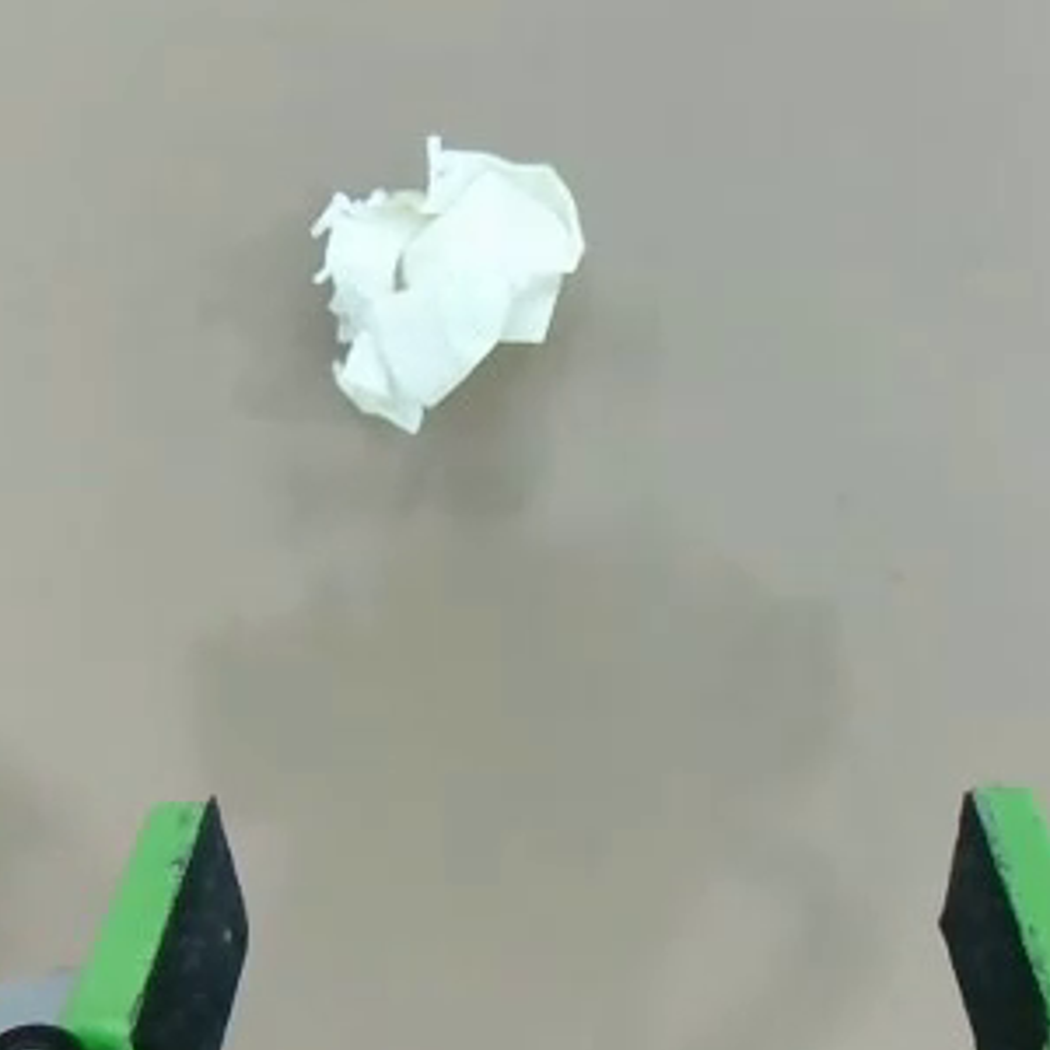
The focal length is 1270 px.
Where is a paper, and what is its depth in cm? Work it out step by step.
Position in the image: (446, 271)
Edge pixels: (342, 337), (560, 180)
Size in pixels = √((560 - 342)² + (337 - 180)²) = 269 px
Physical size ≈ 6.5 cm
Distance = focal length × physical size / size in pixels = 1270 × 6.5 / 269 = 30.7 cm
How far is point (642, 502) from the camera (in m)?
0.313
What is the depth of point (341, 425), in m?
0.304
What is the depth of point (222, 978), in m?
0.126
